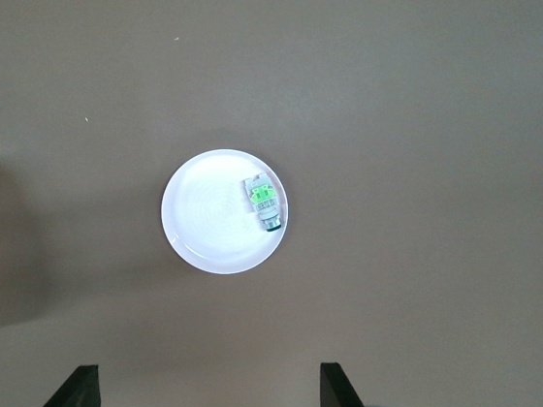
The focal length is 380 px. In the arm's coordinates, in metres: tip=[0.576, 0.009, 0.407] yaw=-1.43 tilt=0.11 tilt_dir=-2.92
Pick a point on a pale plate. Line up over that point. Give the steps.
Pale plate: at (209, 220)
Going straight down, the gripper lands at: (222, 212)
Offset right in the image ≈ -0.019 m
Offset up in the image ≈ -0.010 m
Image right, in the arm's axes = (cos(yaw), sin(yaw)) = (cos(-1.43), sin(-1.43)) = (0.140, -0.990)
Image up, in the arm's axes = (-sin(yaw), cos(yaw)) = (0.990, 0.140)
Move = offset right * image right + offset up * image up = -0.019 * (0.140, -0.990) + (-0.010) * (0.990, 0.140) = (-0.013, 0.017) m
Target = tip + move = (0.576, 0.009) + (-0.013, 0.017) = (0.563, 0.026) m
Distance to move = sqrt((-0.013)^2 + 0.017^2) = 0.021 m
Already lined up (within 0.02 m)? 0.021 >= 0.02, so no
